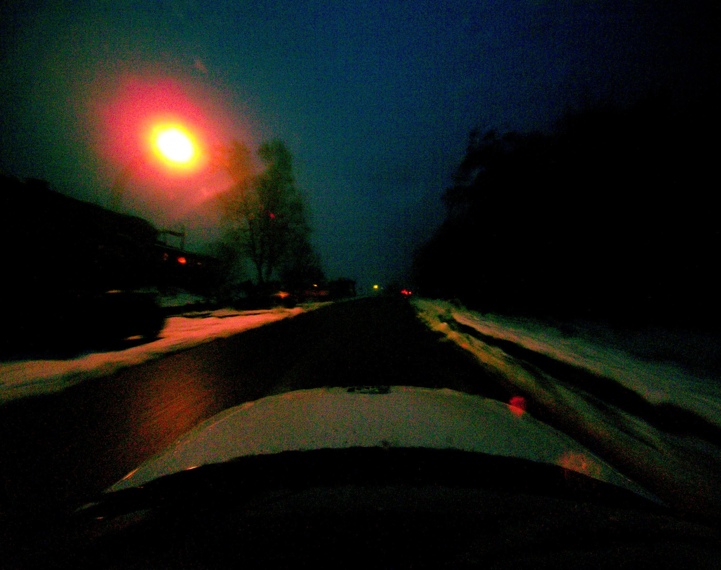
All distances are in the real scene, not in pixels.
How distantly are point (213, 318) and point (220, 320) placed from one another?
137 centimetres

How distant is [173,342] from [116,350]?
1113 millimetres

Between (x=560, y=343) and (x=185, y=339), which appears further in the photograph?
(x=185, y=339)

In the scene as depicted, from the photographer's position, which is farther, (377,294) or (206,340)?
(377,294)

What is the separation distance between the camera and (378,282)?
63583mm

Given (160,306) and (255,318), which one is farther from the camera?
(255,318)

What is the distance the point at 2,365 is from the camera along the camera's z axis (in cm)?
555

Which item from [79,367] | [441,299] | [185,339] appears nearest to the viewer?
[79,367]

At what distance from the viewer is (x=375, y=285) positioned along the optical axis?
6380 cm

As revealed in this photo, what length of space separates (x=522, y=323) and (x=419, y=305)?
872 cm

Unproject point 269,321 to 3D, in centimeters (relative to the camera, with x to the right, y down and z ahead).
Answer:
(-411, 163, 1162)

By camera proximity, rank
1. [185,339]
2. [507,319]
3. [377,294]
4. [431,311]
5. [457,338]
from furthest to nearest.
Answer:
[377,294]
[431,311]
[507,319]
[185,339]
[457,338]

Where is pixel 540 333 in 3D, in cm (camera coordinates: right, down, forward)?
(448, 127, 689)

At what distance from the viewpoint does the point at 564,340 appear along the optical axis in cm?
609

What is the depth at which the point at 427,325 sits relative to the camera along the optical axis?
1030 cm

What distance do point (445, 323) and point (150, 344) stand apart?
860 centimetres

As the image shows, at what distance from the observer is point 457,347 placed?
6.50m

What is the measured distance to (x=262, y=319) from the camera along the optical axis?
39.7 feet

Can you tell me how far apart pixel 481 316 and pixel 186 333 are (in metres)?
11.4

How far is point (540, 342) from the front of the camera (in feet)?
19.5

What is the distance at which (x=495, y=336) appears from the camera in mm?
7275

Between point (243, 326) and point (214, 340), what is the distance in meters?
2.35

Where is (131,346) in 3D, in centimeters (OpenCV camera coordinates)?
(-573, 152, 660)
